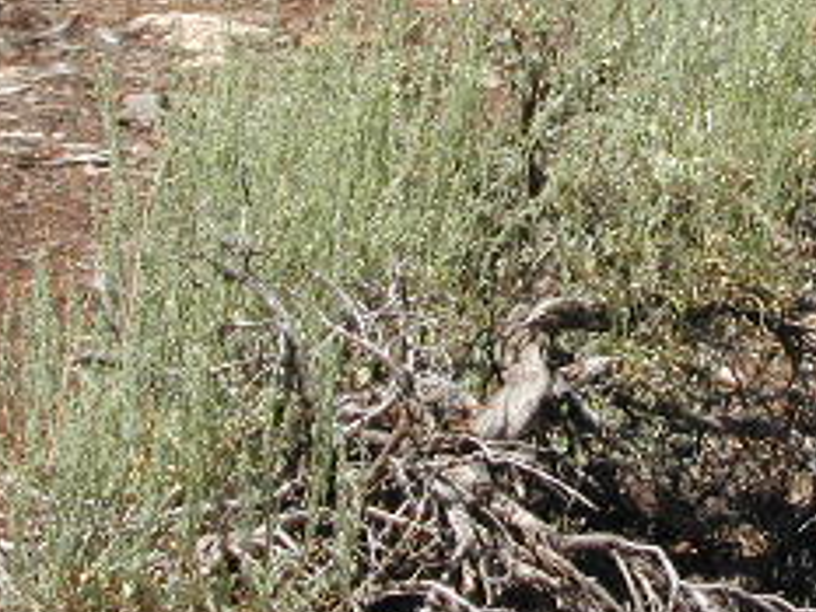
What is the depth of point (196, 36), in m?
7.250
